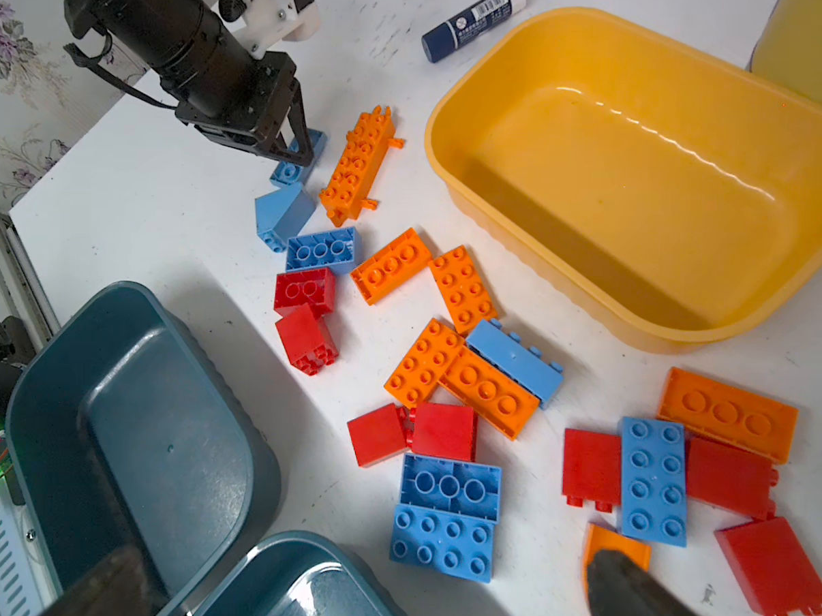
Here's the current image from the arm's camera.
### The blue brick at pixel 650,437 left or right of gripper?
right

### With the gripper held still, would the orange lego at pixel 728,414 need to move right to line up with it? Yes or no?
No.

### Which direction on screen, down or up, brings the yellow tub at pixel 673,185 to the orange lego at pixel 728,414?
down

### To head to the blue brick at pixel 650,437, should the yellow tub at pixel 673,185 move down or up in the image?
down

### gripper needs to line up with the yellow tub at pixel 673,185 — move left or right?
right

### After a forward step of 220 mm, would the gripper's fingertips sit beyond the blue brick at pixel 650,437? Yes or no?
Yes.

